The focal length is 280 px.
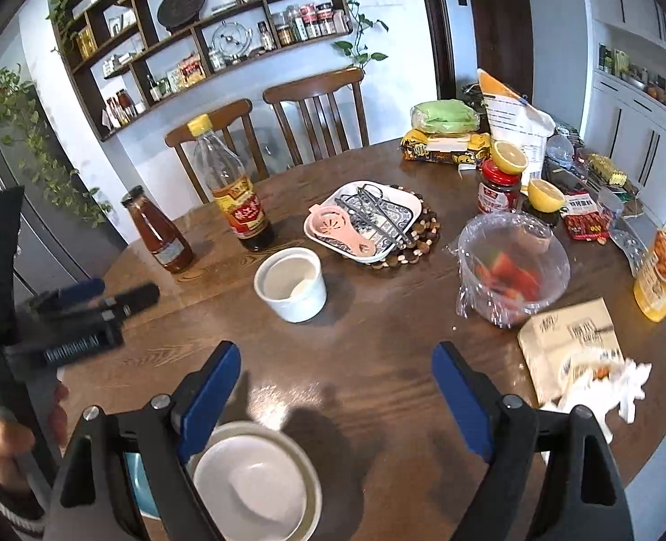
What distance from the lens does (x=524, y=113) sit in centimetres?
32.0

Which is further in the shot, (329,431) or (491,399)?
(329,431)

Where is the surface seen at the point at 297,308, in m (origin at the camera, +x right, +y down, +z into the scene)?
(-0.042, 0.044, 0.324)

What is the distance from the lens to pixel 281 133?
4.239 feet

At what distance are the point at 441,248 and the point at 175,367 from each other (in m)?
0.44

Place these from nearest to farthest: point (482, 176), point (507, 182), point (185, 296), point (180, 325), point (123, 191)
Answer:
point (507, 182), point (482, 176), point (180, 325), point (185, 296), point (123, 191)

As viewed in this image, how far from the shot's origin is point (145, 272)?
20.69 inches

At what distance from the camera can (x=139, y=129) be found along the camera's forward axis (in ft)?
3.44

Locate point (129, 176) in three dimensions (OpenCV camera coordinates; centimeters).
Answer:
(-110.4, -50.8, 113.2)

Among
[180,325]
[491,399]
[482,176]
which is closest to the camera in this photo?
[491,399]

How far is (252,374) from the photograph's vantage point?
0.32 m

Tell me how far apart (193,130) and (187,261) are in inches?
10.56

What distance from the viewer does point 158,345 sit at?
38.3 cm

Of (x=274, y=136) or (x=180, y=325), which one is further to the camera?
(x=274, y=136)

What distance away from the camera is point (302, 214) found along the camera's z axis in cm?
50.8

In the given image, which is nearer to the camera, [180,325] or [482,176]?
[482,176]

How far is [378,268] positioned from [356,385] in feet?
0.55

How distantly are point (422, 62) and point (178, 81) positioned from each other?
1.22 metres

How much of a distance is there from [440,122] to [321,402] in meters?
0.55

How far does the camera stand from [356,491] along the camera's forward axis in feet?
0.68

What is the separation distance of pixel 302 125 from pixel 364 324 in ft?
3.73

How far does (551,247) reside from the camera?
0.803 feet

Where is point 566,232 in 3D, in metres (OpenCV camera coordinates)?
(0.389, -0.065, 0.336)
